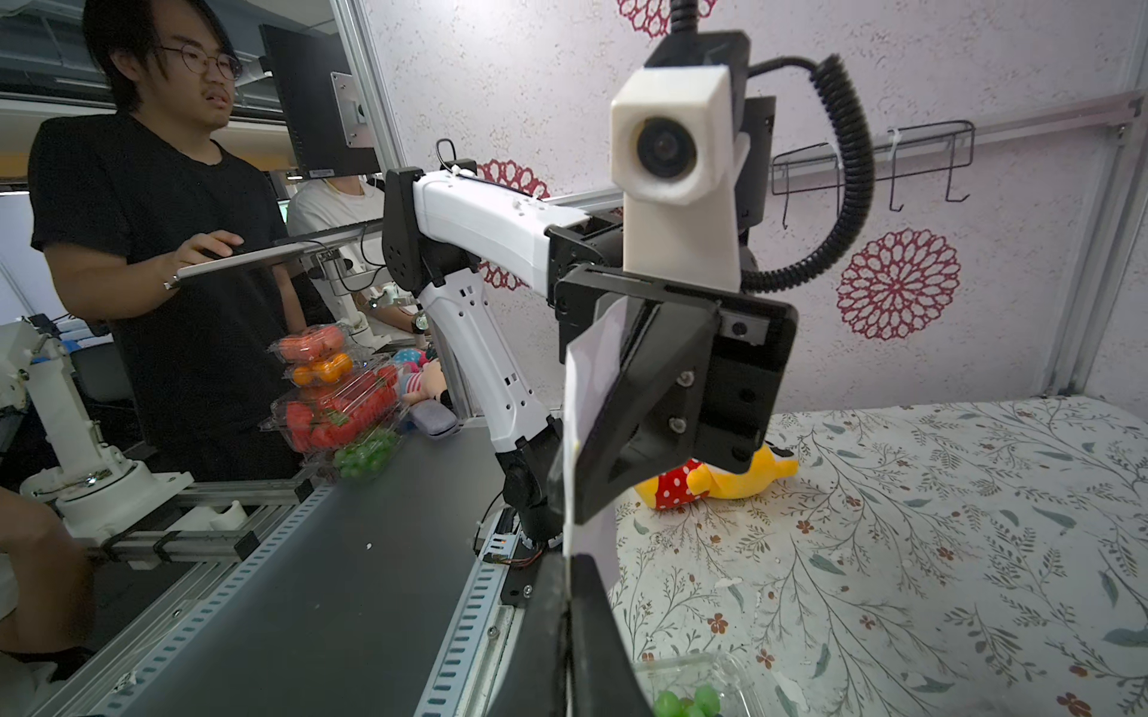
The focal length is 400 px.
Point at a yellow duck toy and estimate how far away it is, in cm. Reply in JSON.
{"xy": [695, 481], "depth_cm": 49.5}
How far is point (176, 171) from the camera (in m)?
0.759
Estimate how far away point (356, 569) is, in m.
0.538
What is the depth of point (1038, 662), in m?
0.325
